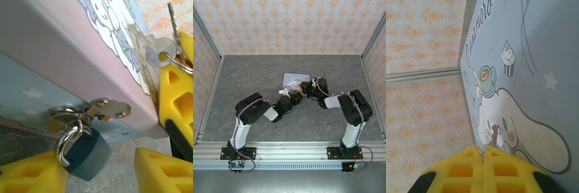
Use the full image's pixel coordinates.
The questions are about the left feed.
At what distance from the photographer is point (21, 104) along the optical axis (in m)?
0.063

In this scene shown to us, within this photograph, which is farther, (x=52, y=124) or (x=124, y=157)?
(x=124, y=157)

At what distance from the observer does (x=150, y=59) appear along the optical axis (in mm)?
75

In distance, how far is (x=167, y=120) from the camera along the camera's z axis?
0.077 meters

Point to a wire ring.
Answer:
(182,66)

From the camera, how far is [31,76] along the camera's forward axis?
1.84 inches

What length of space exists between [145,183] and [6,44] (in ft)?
0.260

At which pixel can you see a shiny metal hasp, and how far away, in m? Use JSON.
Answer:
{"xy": [109, 107], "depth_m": 0.060}

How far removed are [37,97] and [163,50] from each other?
0.189 ft

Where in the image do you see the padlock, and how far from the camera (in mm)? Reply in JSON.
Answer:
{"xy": [89, 156], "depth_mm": 77}

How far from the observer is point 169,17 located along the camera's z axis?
0.531 metres

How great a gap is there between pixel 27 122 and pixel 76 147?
0.029m

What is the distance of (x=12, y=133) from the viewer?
91 millimetres

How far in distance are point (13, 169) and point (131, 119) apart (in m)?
0.056

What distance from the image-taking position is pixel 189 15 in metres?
0.532

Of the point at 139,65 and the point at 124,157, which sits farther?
the point at 124,157

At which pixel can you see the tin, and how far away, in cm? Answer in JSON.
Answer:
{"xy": [45, 48], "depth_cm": 3.7}

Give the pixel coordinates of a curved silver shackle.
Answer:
[66, 145]

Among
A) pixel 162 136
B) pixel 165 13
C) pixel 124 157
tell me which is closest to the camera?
pixel 162 136

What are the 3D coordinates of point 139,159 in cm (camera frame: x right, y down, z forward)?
(2.3, 3.4, 8.4)

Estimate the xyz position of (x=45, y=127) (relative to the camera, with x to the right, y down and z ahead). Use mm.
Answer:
(-29, 18, 92)

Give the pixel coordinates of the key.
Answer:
(171, 18)

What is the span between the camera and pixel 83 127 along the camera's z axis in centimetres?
7.5
